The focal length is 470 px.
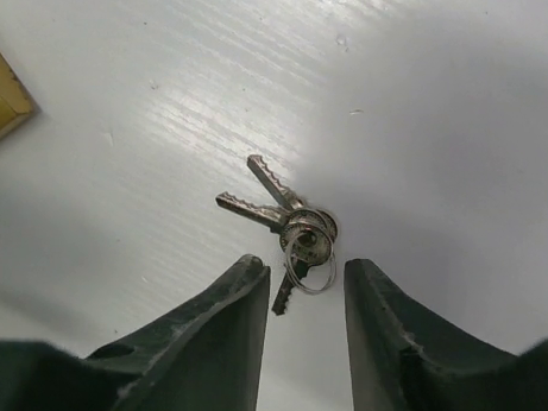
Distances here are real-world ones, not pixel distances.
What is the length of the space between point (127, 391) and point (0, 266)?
7.59 inches

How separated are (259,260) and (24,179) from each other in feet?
0.328

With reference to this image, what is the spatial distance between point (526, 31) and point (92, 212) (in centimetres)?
16.8

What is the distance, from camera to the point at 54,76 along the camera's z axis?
17.5 centimetres

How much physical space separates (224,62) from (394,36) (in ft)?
0.188

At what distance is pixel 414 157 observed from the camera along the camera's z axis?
0.157 m

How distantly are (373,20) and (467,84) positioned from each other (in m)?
0.037

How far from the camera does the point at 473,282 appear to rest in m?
0.167

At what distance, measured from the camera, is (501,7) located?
0.136 metres

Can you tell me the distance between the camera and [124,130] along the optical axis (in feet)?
0.579

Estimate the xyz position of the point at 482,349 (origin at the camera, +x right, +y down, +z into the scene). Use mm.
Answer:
(33, 23, 72)

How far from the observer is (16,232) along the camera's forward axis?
0.662ft

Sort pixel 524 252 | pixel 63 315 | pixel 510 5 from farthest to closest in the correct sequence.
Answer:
pixel 63 315
pixel 524 252
pixel 510 5

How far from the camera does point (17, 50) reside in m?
0.175

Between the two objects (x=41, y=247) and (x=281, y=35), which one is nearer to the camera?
(x=281, y=35)

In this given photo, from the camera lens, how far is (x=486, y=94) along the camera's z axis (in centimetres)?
14.5

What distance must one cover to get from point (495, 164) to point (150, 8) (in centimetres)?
12.7

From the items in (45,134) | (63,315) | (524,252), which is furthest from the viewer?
(63,315)

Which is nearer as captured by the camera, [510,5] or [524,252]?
[510,5]

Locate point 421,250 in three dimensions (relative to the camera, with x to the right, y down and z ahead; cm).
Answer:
(5.4, 1.6, 16.7)

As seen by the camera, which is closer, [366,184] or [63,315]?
[366,184]

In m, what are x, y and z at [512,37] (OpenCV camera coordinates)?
(0.074, -0.052, 0.138)

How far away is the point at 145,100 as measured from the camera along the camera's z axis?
0.560 ft
